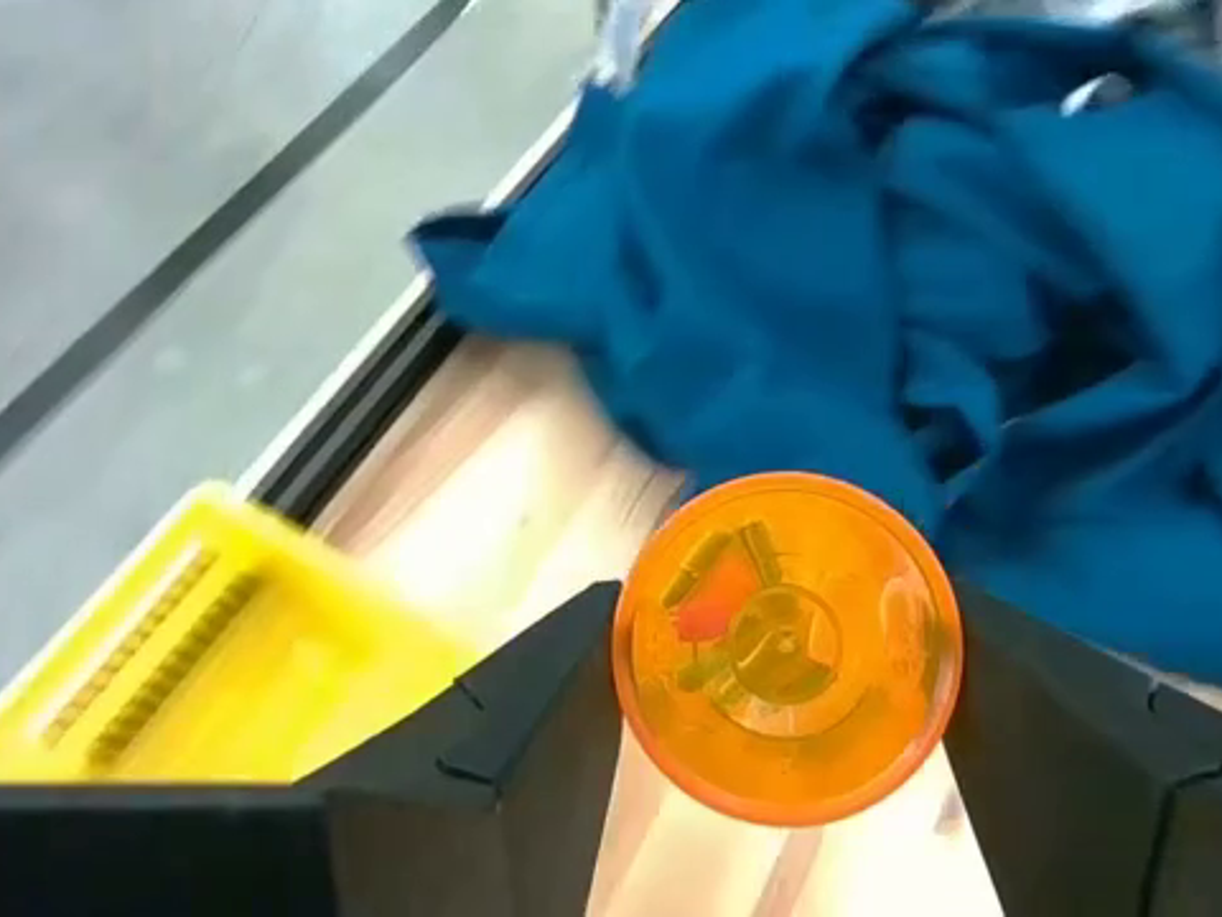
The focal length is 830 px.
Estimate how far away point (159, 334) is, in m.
1.390
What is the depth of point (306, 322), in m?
1.399
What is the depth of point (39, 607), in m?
1.182
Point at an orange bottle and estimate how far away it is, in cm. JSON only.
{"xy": [782, 648], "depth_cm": 8.9}
